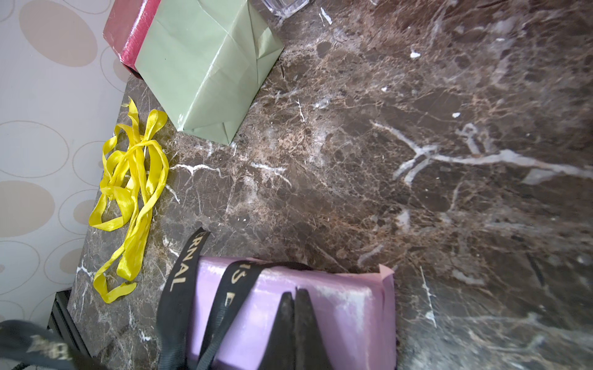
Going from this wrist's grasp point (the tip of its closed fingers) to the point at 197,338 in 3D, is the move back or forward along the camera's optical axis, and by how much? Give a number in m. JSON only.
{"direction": "forward", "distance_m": 0.022}

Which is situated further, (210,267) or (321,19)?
(321,19)

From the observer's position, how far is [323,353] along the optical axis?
0.061 meters

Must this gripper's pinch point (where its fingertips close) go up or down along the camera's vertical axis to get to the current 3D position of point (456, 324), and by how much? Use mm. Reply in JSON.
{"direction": "down", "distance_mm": 31}

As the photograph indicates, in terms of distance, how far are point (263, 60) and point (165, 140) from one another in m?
0.219

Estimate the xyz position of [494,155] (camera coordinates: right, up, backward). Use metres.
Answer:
(0.126, 0.016, -0.131)

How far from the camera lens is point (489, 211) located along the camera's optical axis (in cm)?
12.8

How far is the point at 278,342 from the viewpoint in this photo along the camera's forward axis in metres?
0.065

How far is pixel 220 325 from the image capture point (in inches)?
4.06

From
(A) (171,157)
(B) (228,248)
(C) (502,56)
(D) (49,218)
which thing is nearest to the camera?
(C) (502,56)

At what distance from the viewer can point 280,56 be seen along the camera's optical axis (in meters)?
0.237

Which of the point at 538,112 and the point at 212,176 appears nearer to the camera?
the point at 538,112

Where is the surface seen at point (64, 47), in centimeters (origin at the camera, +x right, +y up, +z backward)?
(-47.1, 25.9, -42.2)

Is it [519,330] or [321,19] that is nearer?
[519,330]

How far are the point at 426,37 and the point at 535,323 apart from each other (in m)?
0.186

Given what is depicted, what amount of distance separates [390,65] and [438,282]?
15.7 cm

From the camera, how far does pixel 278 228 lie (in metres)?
0.203

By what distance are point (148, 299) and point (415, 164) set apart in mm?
369

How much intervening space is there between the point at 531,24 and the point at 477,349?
0.191 metres

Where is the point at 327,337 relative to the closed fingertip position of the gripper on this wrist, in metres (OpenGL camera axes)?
(0.013, -0.010, 0.008)

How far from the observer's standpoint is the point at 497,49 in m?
0.139

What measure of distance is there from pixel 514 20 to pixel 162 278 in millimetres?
421

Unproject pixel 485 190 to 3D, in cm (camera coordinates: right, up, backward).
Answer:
(12.0, -0.4, -13.1)

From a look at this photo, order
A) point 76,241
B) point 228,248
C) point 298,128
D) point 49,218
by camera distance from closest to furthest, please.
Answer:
1. point 298,128
2. point 228,248
3. point 49,218
4. point 76,241

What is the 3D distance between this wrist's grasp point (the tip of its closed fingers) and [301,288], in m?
0.007

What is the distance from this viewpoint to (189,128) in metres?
0.211

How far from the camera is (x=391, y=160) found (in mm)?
161
